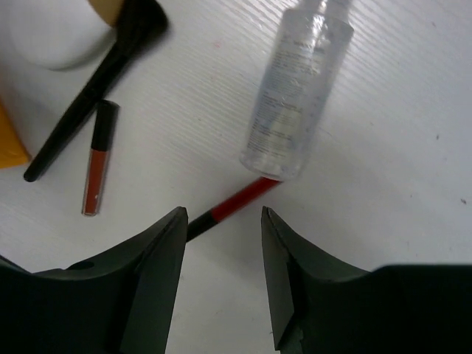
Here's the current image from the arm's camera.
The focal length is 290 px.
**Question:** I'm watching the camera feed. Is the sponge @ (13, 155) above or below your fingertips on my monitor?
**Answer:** The sponge @ (13, 155) appears above the fingertips in the shot.

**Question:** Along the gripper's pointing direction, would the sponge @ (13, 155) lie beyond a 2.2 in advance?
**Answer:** yes

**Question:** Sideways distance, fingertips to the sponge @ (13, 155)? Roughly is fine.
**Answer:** About 19 cm left, I think.

